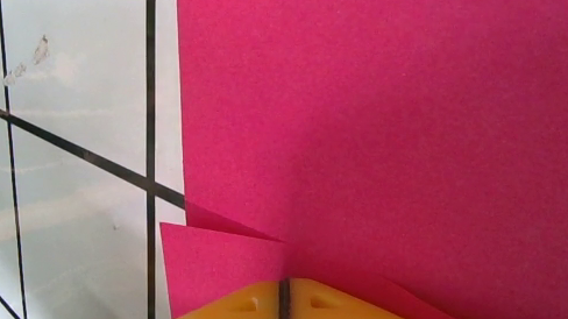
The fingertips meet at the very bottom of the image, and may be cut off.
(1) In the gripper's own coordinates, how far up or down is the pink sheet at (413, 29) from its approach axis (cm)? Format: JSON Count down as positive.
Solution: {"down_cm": -5.6}
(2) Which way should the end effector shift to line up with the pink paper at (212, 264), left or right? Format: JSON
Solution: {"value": "left"}
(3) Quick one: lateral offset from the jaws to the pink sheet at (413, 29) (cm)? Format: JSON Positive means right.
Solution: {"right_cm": 1.9}
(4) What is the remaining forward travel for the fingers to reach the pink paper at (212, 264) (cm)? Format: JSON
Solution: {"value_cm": 1.8}
